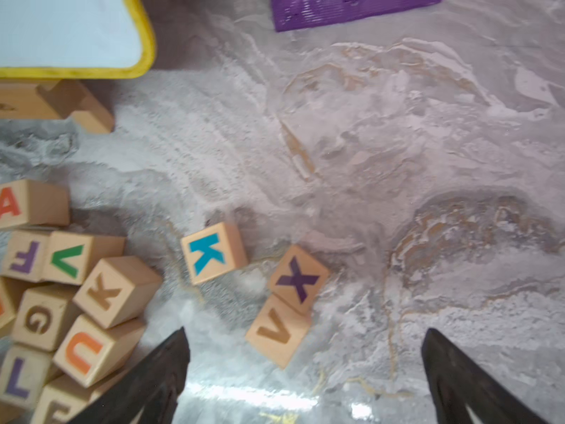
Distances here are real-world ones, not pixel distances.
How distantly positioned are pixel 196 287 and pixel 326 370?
10.9 cm

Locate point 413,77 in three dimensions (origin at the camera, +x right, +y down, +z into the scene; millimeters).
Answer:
(105, -101, 181)

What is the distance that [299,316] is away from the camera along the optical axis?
0.142 metres

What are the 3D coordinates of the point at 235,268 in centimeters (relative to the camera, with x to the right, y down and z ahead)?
(-2.9, 3.2, 15.2)

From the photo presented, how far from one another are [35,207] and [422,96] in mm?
293

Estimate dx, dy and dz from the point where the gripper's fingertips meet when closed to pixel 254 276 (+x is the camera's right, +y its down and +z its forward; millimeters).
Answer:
(-29, -5, 83)

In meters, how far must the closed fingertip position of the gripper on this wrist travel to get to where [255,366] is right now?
0.096

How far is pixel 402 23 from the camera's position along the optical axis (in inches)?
7.38

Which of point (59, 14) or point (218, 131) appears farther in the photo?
point (218, 131)

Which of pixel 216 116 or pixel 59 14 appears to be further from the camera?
pixel 216 116

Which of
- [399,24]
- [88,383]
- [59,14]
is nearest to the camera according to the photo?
[59,14]

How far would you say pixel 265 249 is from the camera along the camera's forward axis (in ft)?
0.591

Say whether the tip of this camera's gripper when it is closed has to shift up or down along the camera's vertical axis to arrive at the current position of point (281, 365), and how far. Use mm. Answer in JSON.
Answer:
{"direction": "down", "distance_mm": 34}

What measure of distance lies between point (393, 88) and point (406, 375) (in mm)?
197

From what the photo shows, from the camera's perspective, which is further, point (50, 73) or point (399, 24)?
point (399, 24)

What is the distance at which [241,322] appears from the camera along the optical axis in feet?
0.578

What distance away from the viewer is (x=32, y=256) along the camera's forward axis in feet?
0.562

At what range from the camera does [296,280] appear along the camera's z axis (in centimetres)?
14.6

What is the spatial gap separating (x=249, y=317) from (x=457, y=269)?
152 millimetres

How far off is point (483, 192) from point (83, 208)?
309 mm

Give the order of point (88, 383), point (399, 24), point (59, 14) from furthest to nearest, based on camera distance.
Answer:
point (399, 24) → point (88, 383) → point (59, 14)

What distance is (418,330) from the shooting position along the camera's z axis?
15.9 centimetres

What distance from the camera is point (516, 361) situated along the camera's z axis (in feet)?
0.487

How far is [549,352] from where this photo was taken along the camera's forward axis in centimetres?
14.6

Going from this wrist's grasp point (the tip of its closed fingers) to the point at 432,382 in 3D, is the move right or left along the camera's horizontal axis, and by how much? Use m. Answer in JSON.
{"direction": "right", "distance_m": 0.047}

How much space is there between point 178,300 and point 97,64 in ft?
0.493

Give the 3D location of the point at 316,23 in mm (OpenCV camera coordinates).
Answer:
(29, -147, 195)
